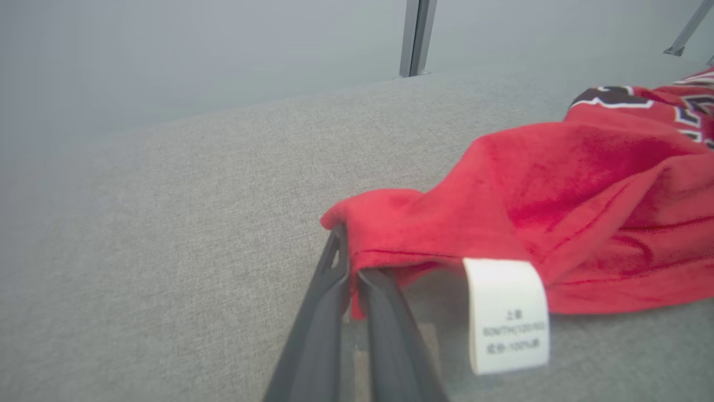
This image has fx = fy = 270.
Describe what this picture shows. A dark gripper is holding the edge of a red piece of fabric with a white tag, above a grey textured surface.
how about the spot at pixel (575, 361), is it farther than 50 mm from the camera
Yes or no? Yes
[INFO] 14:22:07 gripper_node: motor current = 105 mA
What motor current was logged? 105 mA
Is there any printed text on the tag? Yes, the tag has printed text on it.
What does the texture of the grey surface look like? Finely woven and speckled
